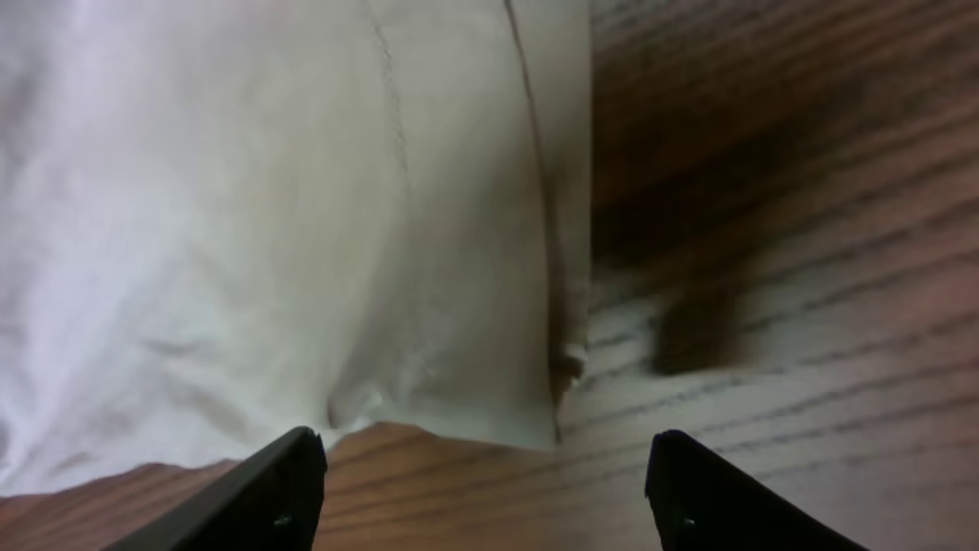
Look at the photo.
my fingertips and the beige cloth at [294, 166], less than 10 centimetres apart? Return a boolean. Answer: true
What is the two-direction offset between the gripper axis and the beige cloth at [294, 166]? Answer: left 4.5 centimetres, up 4.6 centimetres
